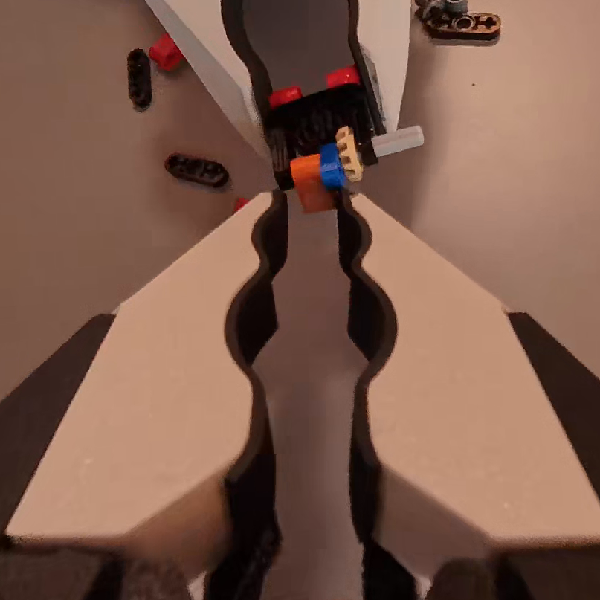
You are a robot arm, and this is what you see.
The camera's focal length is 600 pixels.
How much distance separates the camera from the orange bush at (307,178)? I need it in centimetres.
13.9 cm

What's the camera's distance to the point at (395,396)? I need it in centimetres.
8.1 cm

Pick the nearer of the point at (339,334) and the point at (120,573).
the point at (120,573)

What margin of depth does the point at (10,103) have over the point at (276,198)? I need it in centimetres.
11.3 cm

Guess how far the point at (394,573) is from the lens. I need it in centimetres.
15.8 cm

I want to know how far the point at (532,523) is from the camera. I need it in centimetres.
6.6 cm

